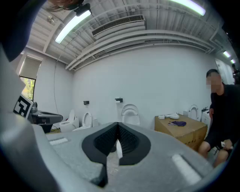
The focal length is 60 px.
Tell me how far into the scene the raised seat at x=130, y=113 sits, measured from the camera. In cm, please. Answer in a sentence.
From the viewpoint of this photo, the raised seat at x=130, y=113 is 108.0cm away.

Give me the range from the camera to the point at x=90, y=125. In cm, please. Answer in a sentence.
The point at x=90, y=125 lies at roughly 116.7cm from the camera.

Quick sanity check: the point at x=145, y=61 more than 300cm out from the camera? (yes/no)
No

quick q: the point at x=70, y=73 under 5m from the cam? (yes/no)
Yes

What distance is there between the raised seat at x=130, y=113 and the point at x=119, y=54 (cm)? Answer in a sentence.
The vector from the raised seat at x=130, y=113 to the point at x=119, y=54 has a length of 166.8cm.

